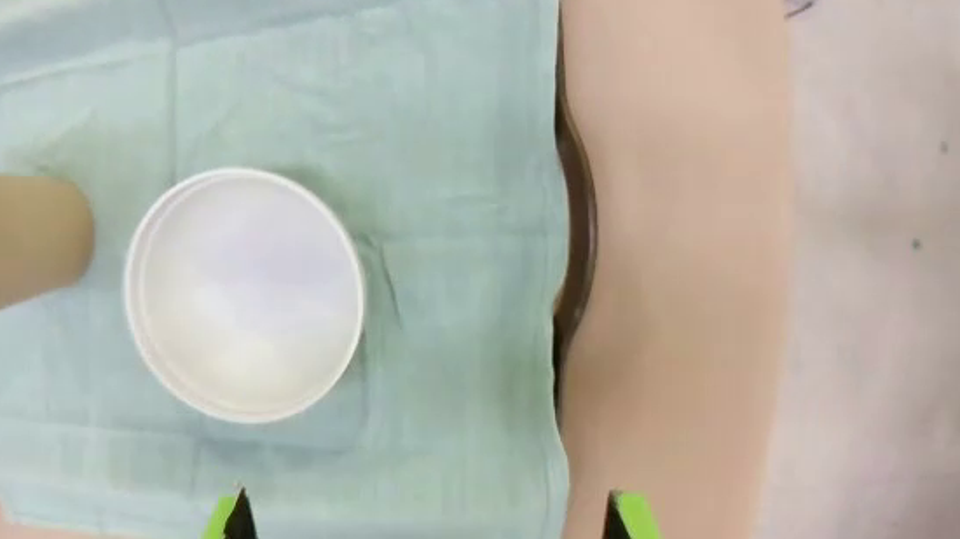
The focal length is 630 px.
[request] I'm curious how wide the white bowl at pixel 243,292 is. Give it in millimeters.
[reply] To grasp the white bowl at pixel 243,292, the gripper must open about 117 millimeters.
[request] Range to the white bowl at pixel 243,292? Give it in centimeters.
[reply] In camera coordinates, the white bowl at pixel 243,292 has a depth of 31.2 centimeters.
